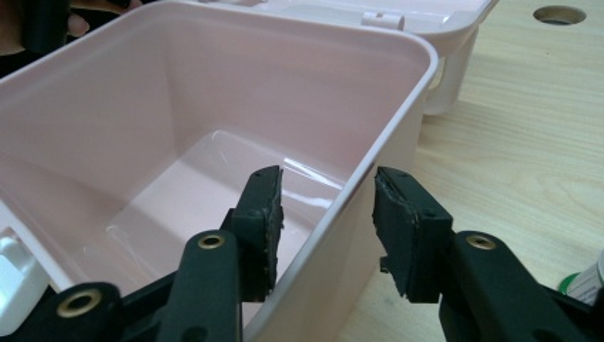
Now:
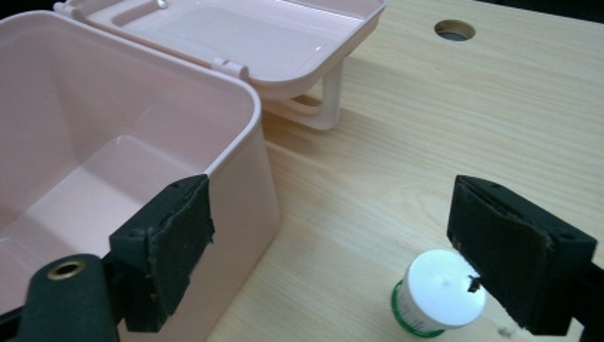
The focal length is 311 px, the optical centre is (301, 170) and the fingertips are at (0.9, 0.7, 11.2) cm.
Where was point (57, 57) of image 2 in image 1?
[171, 48]
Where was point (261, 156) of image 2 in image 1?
[417, 124]
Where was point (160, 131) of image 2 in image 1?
[265, 120]
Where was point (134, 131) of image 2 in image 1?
[231, 125]
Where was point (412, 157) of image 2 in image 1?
[541, 143]
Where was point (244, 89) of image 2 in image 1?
[411, 40]
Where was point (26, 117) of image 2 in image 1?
[140, 106]
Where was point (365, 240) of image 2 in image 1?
[505, 231]
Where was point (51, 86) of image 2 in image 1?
[163, 76]
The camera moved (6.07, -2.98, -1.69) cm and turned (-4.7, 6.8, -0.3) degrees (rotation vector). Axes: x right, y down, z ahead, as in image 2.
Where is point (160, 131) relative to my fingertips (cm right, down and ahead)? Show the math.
Match in image 1: (265, 120)
Lens distortion: small
With the camera's turn undone = (265, 120) rotated by (4.7, -6.8, 0.3) degrees = (226, 92)
Shift in x = 226 - 160 = 66 px
Pixels from centre = 226 - 301 = -75 px
Depth = (focal length * move right - pixels from centre * move ahead) / shift = (311 * 6.07 - (-75) * (-1.69)) / 66 = (1887.77 - 126.75) / 66 = 1761.02 / 66 = 26.7 cm
Right of the camera = (x - centre x) * depth / focal length = (160 - 301) * 26.7 / 311 = -12.1 cm
Down from the camera = (y - centre y) * depth / focal length = (131 - 170) * 26.7 / 311 = -3.3 cm
Offset = (right, down, depth) - fingertips = (-12.1, -3.3, 26.7) - (0.9, 0.7, 11.2) = (-13.0, -4.0, 15.5) cm
Between the fingers? no
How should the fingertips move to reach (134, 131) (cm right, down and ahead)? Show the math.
Match in image 1: (231, 125)
Lens distortion: small
With the camera's turn undone = (231, 125) rotated by (4.7, -6.8, 0.3) degrees = (190, 96)
Shift in x = 190 - 134 = 56 px
Pixels from centre = 190 - 301 = -111 px
Depth = (focal length * move right - pixels from centre * move ahead) / shift = (311 * 6.07 - (-111) * (-1.69)) / 56 = (1887.77 - 187.59) / 56 = 1700.18 / 56 = 30.4 cm
Right of the camera = (x - centre x) * depth / focal length = (134 - 301) * 30.4 / 311 = -16.3 cm
Down from the camera = (y - centre y) * depth / focal length = (131 - 170) * 30.4 / 311 = -3.8 cm
Offset = (right, down, depth) - fingertips = (-16.3, -3.8, 30.4) - (0.9, 0.7, 11.2) = (-17.2, -4.5, 19.2) cm
Between the fingers? no
